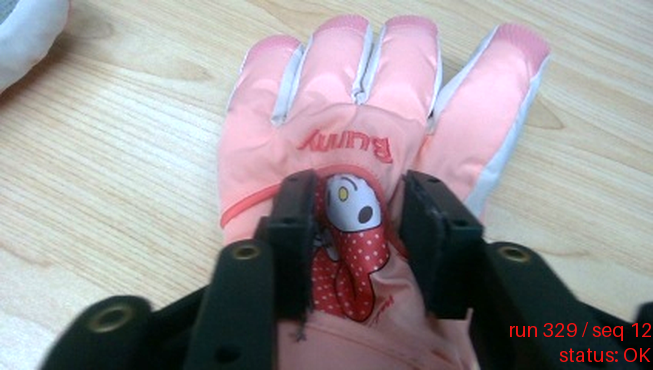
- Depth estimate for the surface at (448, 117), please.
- 10.6 centimetres.
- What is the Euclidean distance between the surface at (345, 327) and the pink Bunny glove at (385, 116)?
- 5.9 centimetres.
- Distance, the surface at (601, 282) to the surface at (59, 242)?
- 20.9 centimetres.
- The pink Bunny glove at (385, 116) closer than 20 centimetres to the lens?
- Yep.
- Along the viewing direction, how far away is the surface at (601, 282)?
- 13.7 centimetres.
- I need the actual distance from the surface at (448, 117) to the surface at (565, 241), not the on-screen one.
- 8.6 centimetres.
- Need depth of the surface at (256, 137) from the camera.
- 10.1 centimetres.
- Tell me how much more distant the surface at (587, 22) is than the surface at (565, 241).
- 6.0 centimetres.
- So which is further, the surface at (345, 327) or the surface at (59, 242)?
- The surface at (59, 242).
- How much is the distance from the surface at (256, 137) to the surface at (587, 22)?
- 22.3 centimetres.
